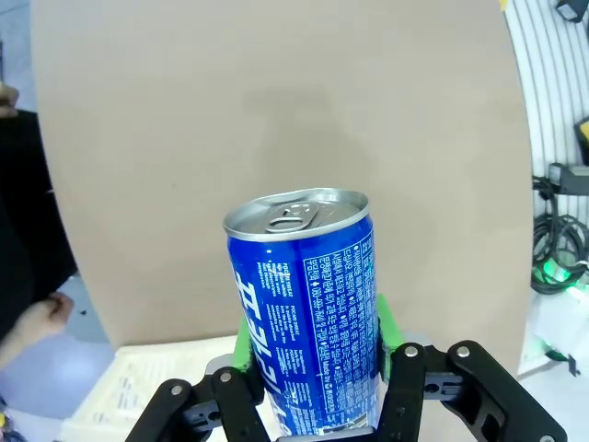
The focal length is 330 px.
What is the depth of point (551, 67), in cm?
39.2
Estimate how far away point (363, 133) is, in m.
0.331
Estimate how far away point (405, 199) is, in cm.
34.9
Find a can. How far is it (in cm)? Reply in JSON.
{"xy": [301, 244], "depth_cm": 9.4}
